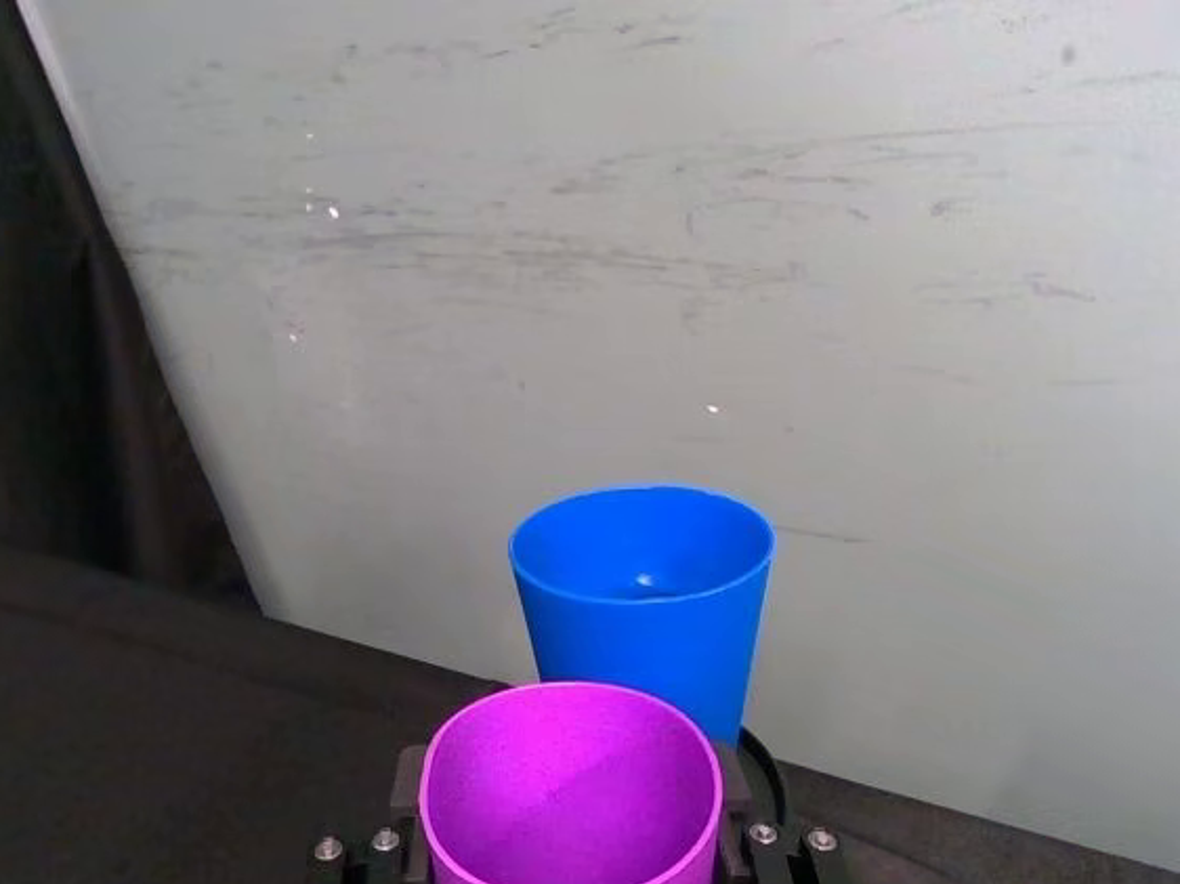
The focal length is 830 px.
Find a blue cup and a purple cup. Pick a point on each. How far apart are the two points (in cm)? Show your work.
Blue cup: pixel (641, 578), depth ≈ 22.6 cm
Purple cup: pixel (572, 796), depth ≈ 16.4 cm
Offset in the image plane ≈ 4.5 cm
Depth offset = 22.6 - 16.4 = 6.2 cm
Straight-line distance = √(offset in the image plane² + depth offset²) = √(4.5² + 6.2²) = 7.7 cm
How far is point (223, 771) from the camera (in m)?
0.40
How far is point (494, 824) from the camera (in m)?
0.16
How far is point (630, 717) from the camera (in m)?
0.15
